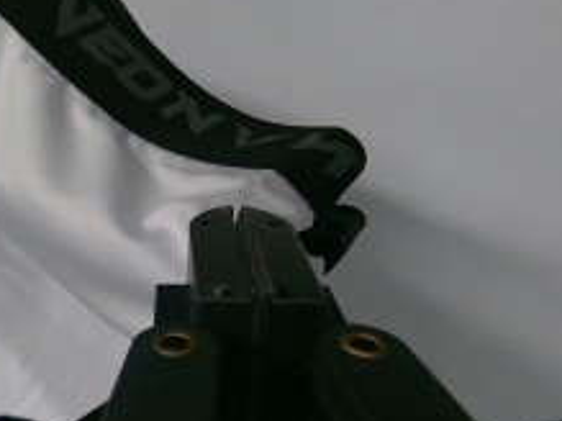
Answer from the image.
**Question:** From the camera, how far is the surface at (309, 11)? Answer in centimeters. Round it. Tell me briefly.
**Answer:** Looks like 32 cm.

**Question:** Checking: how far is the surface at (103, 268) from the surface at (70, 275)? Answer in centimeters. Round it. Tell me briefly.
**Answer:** Estimated: 2 cm.

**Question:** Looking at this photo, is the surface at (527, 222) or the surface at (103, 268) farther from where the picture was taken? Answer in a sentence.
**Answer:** The farther one is the surface at (527, 222).

